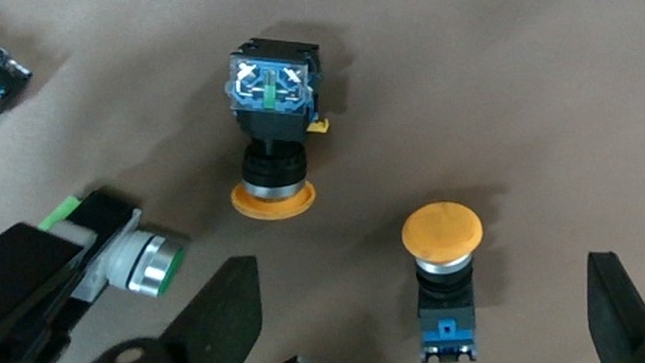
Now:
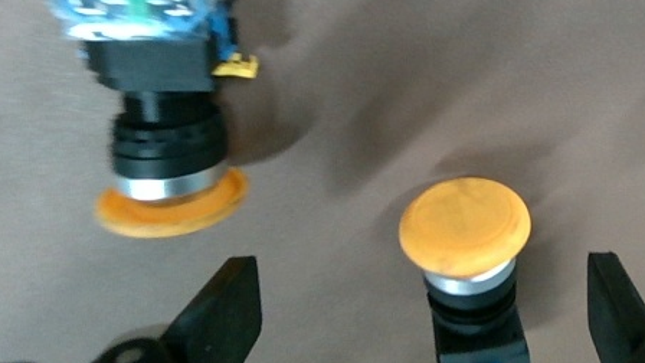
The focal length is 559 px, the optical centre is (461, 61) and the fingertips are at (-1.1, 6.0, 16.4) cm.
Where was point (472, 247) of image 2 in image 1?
[443, 246]
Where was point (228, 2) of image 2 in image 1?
[316, 88]
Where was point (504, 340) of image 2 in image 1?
[460, 305]
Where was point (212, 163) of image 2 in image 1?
[297, 180]
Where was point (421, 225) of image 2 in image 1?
[415, 229]
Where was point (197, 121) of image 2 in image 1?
[293, 156]
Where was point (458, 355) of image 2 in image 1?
[431, 310]
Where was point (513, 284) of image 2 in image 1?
[470, 270]
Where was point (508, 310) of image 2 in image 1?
[465, 286]
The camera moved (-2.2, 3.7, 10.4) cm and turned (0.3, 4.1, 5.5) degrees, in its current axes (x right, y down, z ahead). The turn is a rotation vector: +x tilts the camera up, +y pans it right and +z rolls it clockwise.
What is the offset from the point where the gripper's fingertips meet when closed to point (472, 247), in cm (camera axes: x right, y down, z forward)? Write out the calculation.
Match in image 1: (443, 246)
Lens distortion: small
Corrected for the turn = (443, 246) rotated by (-0.3, -4.1, -5.5) degrees = (421, 253)
Shift in x = 421 − 472 = -51 px
Pixels from centre = 421 − 461 = -40 px
Depth = (focal length × move right − pixels from centre × move ahead) ÷ shift = (559 × (-2.2) − (-40) × 10.4) ÷ (-51) = (-1229.8 − (-416)) ÷ (-51) = -813.8 ÷ (-51) = 16.0 cm
Right of the camera = (x − centre x) × depth ÷ focal length = (472 − 461) × 16.0 ÷ 559 = 0.3 cm
Down from the camera = (y − centre y) × depth ÷ focal length = (247 − 61) × 16.0 ÷ 559 = 5.3 cm
Offset = (right, down, depth) − fingertips = (0.3, 5.3, 16.0) − (-1.1, 6.0, 16.4) = (1.4, -0.7, -0.4) cm
If I closed now, would that point be between the fingertips? yes
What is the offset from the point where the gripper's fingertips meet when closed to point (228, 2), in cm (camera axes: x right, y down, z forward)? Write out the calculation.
Match in image 1: (316, 88)
Lens distortion: small
Corrected for the turn = (316, 88) rotated by (-0.3, -4.1, -5.5) degrees = (276, 108)
Shift in y = 108 − 2 = 106 px
Pixels from centre = 108 − 61 = 47 px
Depth = (focal length × move down − pixels from centre × move ahead) ÷ shift = (559 × 3.7 − 47 × 10.4) ÷ 106 = (2068.3 − 488.8) ÷ 106 = 1579.5 ÷ 106 = 14.9 cm
Right of the camera = (x − centre x) × depth ÷ focal length = (228 − 461) × 14.9 ÷ 559 = -6.2 cm
Down from the camera = (y − centre y) × depth ÷ focal length = (2 − 61) × 14.9 ÷ 559 = -1.6 cm
Offset = (right, down, depth) − fingertips = (-6.2, -1.6, 14.9) − (-1.1, 6.0, 16.4) = (-5.1, -7.6, -1.5) cm
If I closed now, would that point be between the fingertips? no
